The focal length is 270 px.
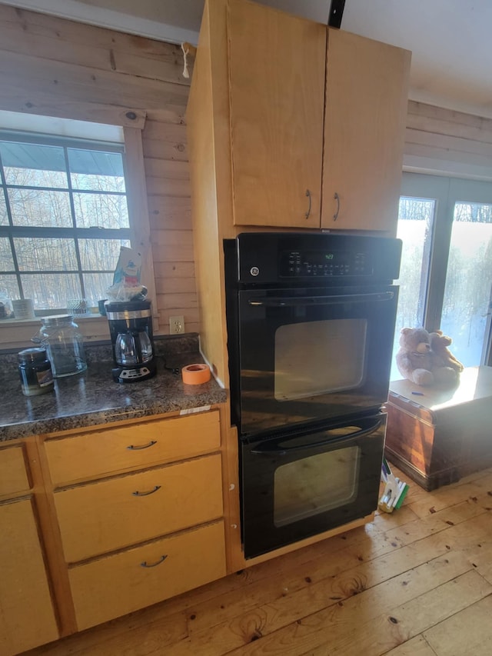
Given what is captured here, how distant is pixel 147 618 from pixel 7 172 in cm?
203

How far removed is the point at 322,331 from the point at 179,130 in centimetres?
126

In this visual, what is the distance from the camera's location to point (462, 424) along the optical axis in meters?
1.69

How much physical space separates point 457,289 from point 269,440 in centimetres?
225

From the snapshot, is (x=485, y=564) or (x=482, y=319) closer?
(x=485, y=564)

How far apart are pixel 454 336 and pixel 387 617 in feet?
7.08

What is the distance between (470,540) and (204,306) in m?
1.77

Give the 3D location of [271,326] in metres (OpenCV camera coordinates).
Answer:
(0.09, -0.01, 0.92)

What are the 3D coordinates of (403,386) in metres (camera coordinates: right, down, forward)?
(1.11, 0.41, 1.93)

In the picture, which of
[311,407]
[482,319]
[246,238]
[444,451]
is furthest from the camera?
[482,319]

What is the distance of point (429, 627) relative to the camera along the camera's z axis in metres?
1.03

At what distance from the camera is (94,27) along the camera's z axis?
1215 millimetres

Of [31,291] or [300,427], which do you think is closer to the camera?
[300,427]

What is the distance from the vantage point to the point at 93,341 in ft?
4.56

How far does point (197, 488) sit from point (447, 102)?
282cm

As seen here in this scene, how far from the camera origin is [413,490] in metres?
1.68

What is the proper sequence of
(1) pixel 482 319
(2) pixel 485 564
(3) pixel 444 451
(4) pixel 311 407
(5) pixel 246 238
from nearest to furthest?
(5) pixel 246 238, (4) pixel 311 407, (2) pixel 485 564, (3) pixel 444 451, (1) pixel 482 319

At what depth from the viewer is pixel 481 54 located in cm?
150

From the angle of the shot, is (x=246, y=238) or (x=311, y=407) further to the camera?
(x=311, y=407)

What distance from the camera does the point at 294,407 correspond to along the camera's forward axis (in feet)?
3.36

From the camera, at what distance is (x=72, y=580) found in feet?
3.06

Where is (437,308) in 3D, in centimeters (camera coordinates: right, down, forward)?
(156, -16, 222)

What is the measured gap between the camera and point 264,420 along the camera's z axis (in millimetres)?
1001
